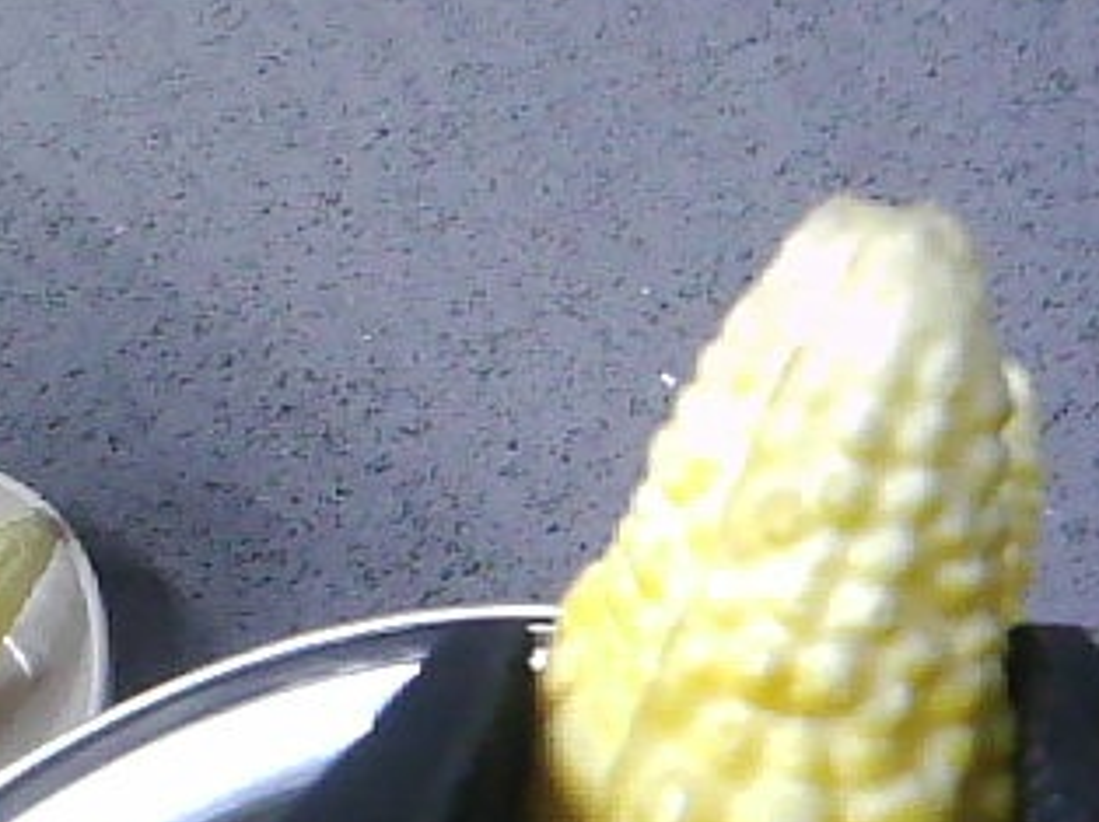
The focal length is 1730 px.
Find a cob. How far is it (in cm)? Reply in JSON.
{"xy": [778, 725], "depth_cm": 10.1}
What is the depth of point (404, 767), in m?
0.094
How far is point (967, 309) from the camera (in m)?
0.103
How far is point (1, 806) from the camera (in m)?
0.248
